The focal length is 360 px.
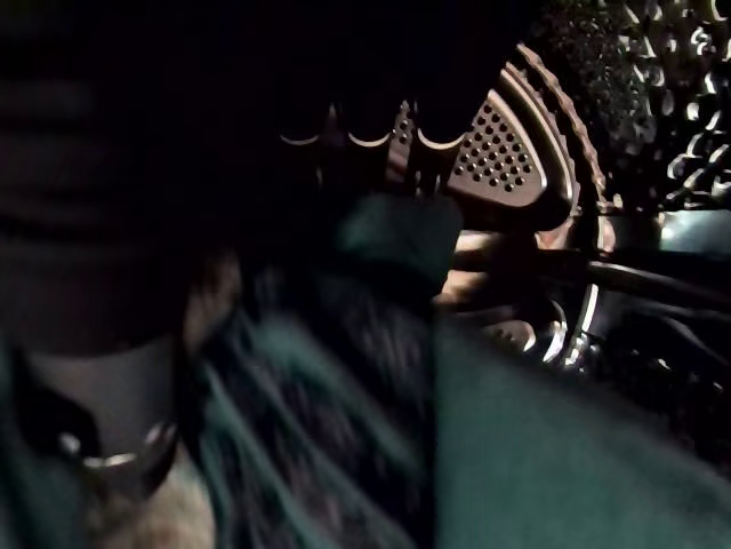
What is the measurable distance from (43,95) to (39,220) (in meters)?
0.01

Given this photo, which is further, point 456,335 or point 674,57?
point 674,57

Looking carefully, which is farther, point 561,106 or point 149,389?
point 561,106

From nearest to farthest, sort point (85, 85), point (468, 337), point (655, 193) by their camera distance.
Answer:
point (85, 85)
point (468, 337)
point (655, 193)

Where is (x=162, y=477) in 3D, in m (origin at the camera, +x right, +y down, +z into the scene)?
(-0.041, 0.038, 0.076)

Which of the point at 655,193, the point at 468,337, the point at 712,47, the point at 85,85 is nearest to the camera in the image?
the point at 85,85

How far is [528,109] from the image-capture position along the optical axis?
0.40 metres

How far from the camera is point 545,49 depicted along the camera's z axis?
0.36 metres

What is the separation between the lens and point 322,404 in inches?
2.59

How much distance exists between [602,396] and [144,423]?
0.08 m

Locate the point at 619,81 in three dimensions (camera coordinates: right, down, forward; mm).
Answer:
(241, -197, 328)

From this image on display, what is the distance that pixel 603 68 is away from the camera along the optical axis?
32.8 cm

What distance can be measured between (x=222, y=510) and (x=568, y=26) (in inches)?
17.62

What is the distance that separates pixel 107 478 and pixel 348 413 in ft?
0.17

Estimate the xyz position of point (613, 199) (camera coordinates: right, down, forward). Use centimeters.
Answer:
(27.9, -10.5, 39.2)

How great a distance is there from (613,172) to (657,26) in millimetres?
140

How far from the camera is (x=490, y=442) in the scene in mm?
50

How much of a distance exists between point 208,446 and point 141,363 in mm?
22

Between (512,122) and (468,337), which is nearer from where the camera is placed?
(468,337)

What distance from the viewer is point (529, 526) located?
0.138ft

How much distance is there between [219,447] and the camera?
71mm

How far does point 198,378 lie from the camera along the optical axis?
0.07 meters

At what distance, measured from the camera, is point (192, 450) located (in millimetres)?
74
